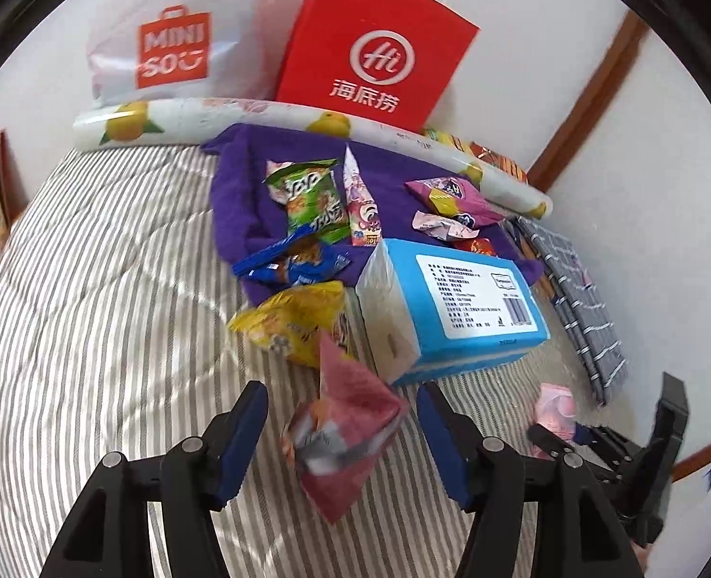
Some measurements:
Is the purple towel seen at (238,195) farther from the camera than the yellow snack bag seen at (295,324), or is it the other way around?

The purple towel is the more distant one.

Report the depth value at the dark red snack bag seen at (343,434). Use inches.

Looks like 4.3 inches.

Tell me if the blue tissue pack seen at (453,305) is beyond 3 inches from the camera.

Yep

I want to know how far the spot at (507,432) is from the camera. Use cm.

Depth: 20.9 centimeters.

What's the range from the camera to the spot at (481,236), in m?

I'd say 0.360 meters.

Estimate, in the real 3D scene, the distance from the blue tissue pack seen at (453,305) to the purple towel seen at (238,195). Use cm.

Just about 17.4 centimeters.

